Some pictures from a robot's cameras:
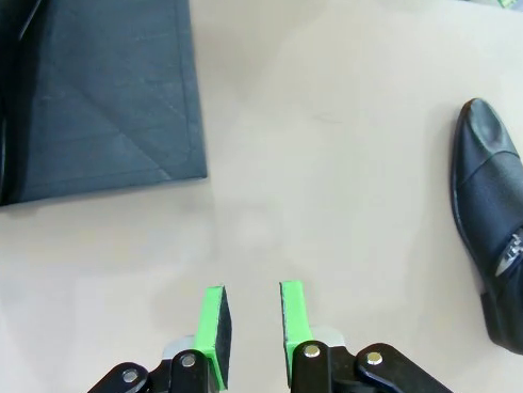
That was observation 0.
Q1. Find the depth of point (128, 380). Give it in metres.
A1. Around 0.092 meters.

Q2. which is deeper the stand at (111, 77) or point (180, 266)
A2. Point (180, 266).

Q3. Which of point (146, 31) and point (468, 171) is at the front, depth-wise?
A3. Point (146, 31).

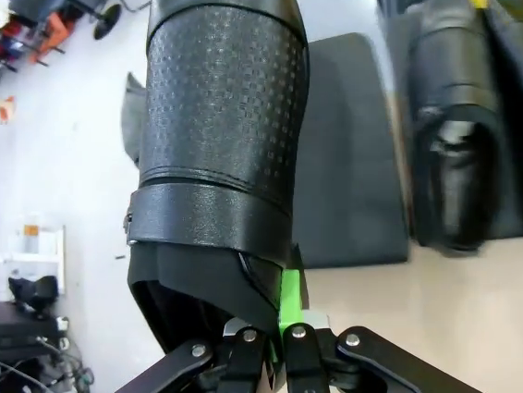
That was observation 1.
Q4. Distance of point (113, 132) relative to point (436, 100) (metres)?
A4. Around 2.163 meters.

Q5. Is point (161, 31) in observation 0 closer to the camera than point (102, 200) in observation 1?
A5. Yes.

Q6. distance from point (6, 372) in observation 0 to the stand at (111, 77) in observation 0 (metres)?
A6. Around 0.294 meters.

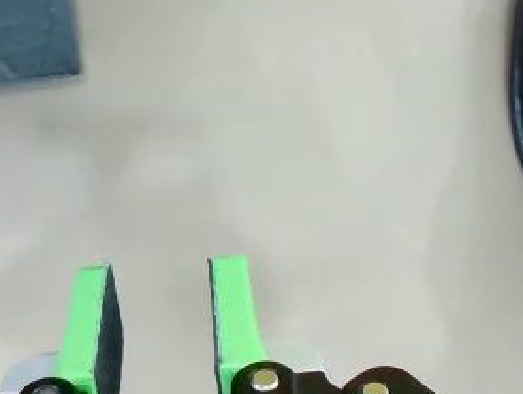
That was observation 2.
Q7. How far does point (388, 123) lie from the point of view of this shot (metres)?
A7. Around 0.368 meters.

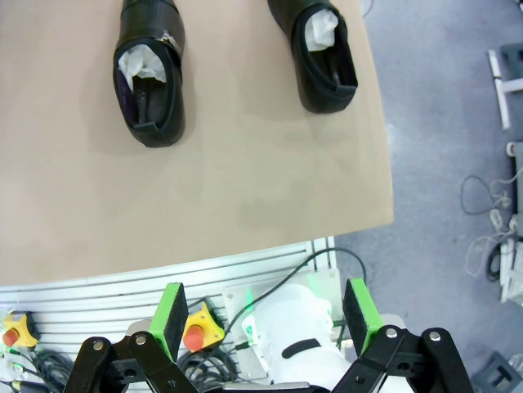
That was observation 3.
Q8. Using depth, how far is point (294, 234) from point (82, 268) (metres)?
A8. Around 0.341 meters.

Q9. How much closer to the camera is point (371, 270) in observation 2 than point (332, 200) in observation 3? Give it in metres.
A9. 0.068 meters.

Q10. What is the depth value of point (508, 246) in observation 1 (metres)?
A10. Around 0.327 meters.

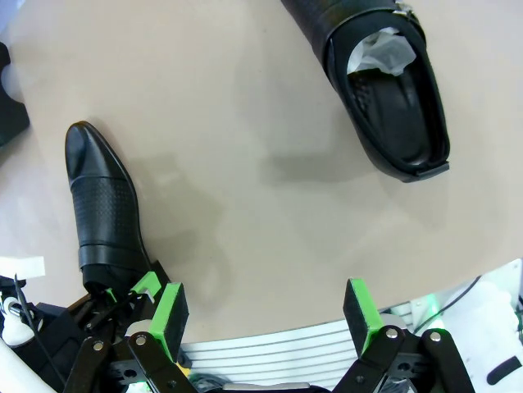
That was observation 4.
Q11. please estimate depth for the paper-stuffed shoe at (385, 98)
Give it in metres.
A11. Around 0.195 meters.

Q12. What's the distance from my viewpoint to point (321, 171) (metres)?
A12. Around 0.289 meters.

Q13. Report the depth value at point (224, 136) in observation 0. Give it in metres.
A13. Around 0.348 meters.

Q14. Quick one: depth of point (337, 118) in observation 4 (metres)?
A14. Around 0.268 meters.

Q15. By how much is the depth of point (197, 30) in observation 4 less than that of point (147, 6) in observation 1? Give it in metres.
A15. 1.903 meters.

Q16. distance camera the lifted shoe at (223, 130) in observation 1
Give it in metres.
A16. Around 0.115 meters.

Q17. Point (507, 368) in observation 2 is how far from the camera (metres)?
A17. Around 0.387 meters.

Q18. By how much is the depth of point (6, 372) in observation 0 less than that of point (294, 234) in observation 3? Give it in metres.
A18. 0.145 meters.

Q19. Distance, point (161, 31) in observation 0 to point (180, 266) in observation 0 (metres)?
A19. Around 0.194 meters.

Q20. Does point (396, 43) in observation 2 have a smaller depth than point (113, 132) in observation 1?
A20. Yes.

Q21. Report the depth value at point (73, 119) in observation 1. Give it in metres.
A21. Around 2.328 meters.

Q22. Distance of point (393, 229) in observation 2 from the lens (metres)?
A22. Around 0.369 meters.

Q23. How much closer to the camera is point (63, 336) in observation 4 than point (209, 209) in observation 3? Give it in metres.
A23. 0.237 meters.

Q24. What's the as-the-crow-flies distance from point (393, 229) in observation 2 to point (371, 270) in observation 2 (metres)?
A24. Around 0.025 meters.

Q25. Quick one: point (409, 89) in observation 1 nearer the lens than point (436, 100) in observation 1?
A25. No.

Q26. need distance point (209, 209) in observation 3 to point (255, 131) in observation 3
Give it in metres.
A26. Around 0.127 meters.

